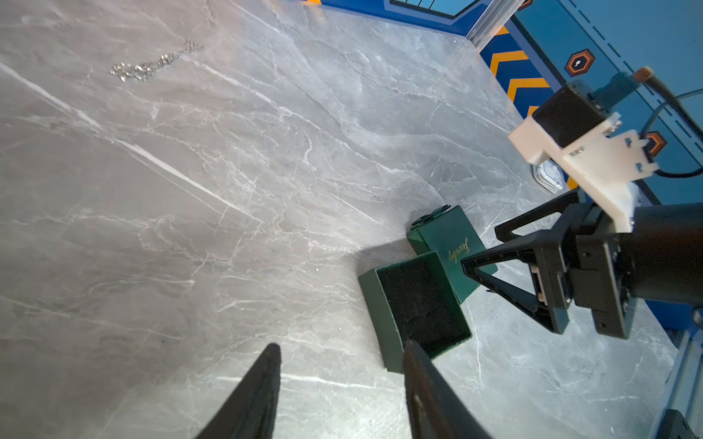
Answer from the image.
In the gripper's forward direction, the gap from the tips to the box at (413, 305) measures 11.3cm.
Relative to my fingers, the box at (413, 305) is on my right.
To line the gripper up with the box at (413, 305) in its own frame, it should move 6.7cm to the right and 9.2cm down.
